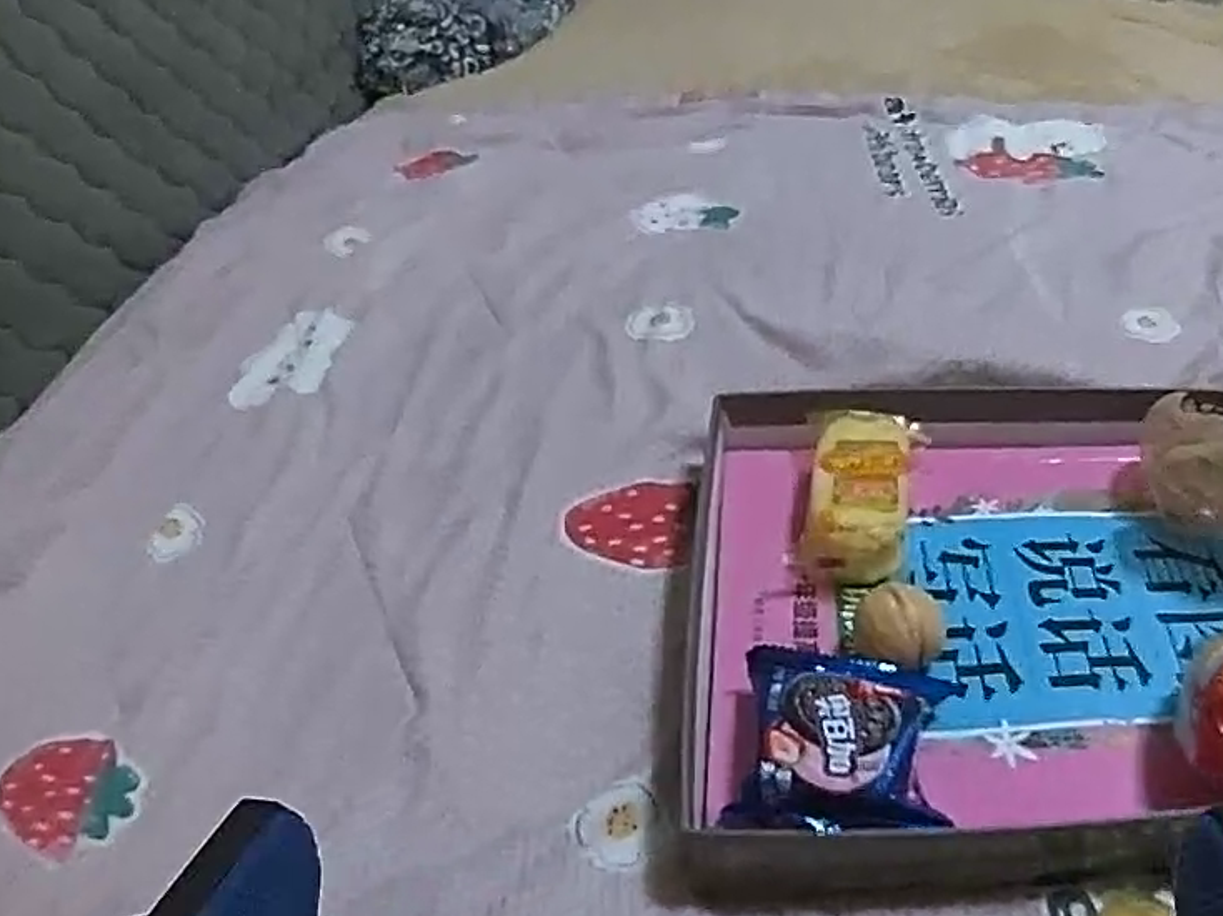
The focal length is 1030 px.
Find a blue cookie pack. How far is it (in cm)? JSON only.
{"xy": [832, 738], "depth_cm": 31.8}
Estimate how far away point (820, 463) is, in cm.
42.9
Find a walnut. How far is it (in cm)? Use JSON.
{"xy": [898, 622], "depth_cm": 35.6}
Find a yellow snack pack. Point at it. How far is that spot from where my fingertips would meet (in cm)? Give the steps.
Where the fingertips would meet: pixel (753, 779), depth: about 13.1 cm
Yellow snack pack: pixel (857, 488), depth: about 41.4 cm
Forward = object depth - fingertip depth = 41.4 - 13.1 = 28.3 cm
Right of the fingertips: about 4.1 cm
Down from the fingertips: about -4.4 cm
Total distance = sqrt(forward^2 + right^2 + down^2) = sqrt(28.3^2 + 4.1^2 + (-4.4)^2) = 28.9 cm
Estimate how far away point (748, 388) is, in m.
0.505
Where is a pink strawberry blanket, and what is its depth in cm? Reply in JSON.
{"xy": [440, 405], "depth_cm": 50.3}
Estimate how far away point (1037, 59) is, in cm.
105.5
